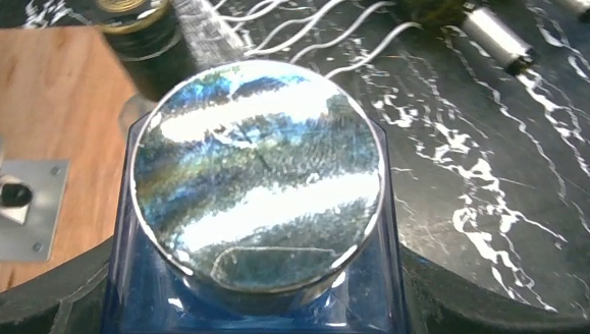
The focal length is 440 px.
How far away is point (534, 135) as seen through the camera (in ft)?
1.398

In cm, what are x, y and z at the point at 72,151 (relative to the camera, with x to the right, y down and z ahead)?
(-22.0, -1.6, 42.0)

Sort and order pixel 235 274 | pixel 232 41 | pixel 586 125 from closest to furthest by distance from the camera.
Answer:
1. pixel 235 274
2. pixel 232 41
3. pixel 586 125

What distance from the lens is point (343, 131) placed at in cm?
8.1

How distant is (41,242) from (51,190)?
0.050 metres

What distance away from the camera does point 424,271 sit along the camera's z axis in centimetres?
9.6

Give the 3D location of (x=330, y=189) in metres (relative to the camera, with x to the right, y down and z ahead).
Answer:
(0.006, 0.004, 0.075)

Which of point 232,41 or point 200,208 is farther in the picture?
point 232,41

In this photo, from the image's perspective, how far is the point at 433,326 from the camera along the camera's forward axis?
7.8 cm

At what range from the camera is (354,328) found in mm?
82

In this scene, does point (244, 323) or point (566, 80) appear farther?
point (566, 80)

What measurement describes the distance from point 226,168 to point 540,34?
0.497 meters

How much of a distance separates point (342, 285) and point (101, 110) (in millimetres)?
418

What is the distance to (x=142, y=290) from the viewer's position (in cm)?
8.5

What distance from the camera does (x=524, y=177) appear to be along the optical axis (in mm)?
409

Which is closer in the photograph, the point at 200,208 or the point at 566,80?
the point at 200,208

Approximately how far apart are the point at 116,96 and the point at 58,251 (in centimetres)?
16.6

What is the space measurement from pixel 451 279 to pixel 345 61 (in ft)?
1.308

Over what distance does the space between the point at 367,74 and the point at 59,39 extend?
0.345 meters

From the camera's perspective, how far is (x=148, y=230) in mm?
70

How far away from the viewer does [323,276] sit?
69mm

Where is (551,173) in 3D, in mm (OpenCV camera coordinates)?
(230, 6, 410)

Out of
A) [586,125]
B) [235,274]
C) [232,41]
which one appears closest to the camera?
[235,274]
